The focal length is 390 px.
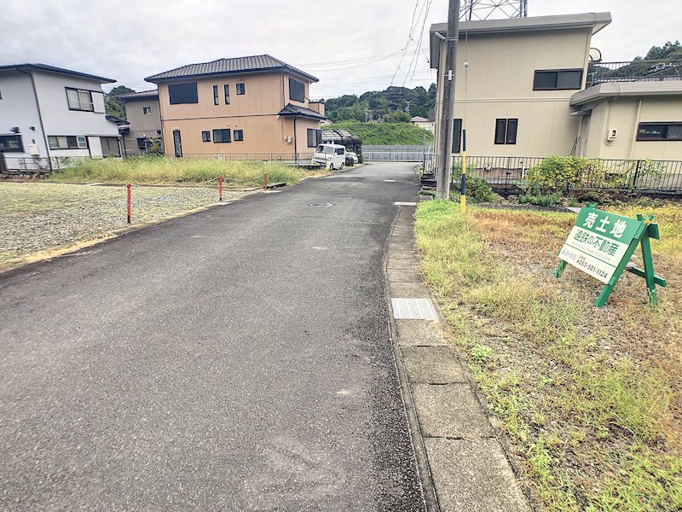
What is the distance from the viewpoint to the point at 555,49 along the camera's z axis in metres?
15.5

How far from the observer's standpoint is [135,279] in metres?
5.52

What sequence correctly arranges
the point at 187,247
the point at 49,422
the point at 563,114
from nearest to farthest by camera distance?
the point at 49,422, the point at 187,247, the point at 563,114

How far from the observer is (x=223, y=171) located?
721 inches

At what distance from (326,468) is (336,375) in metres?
0.99

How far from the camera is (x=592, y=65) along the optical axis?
59.8 ft

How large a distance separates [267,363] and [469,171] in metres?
14.1

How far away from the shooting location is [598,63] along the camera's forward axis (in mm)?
17422

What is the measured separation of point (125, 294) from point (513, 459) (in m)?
4.64

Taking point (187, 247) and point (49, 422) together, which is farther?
point (187, 247)

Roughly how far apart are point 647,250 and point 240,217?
28.0 ft

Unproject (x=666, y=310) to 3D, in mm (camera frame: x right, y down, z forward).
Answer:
(3548, 591, 4250)

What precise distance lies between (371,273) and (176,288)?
2749 millimetres

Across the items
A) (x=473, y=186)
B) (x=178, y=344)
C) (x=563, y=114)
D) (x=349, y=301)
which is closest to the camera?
(x=178, y=344)

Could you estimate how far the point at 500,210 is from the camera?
10984 millimetres

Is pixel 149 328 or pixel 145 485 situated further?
pixel 149 328

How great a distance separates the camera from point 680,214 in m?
9.38

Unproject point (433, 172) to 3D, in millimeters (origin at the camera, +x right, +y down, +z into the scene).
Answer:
(4281, -3847, 18031)

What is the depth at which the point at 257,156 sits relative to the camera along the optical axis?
2653cm

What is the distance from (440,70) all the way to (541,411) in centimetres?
1664

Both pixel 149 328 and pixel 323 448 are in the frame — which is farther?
pixel 149 328

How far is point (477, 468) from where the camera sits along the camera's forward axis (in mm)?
2244

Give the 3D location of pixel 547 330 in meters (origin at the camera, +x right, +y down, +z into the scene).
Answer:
(2.00, 0.72, 3.77)
